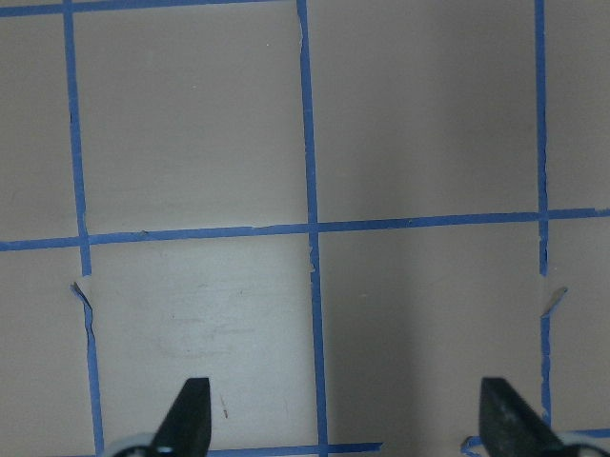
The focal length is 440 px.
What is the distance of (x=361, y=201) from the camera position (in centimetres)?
45.9

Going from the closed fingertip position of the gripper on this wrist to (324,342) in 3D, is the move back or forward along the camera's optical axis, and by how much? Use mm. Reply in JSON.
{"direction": "forward", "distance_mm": 307}

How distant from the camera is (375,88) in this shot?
0.452 m

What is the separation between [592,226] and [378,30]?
0.301 meters

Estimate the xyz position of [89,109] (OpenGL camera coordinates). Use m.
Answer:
(-0.227, 0.121, -0.453)

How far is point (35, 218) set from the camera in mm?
460

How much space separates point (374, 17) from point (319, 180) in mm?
174

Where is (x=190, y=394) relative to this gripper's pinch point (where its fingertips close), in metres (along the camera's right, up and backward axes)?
(-0.048, 0.008, 0.028)

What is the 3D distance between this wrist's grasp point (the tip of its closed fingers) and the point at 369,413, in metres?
0.346

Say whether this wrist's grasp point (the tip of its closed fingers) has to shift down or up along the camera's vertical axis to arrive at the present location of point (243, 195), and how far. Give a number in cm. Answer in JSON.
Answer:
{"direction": "up", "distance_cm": 9.2}

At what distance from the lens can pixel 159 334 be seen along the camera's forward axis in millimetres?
467

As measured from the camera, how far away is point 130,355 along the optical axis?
468 mm

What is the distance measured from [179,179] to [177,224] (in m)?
0.047

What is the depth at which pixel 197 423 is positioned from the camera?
0.130 m

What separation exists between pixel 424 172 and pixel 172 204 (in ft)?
0.864

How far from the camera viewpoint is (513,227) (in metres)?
0.461

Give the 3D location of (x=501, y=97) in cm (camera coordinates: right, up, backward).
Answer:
(19.8, 13.4, -45.3)

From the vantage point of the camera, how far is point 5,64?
450 millimetres

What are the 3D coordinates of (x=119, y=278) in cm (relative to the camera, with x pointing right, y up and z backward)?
(-19.9, -5.4, -46.3)

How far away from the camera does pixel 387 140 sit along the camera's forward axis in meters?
0.455

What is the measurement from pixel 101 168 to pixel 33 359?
216mm

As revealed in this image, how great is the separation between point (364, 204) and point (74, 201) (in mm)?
302
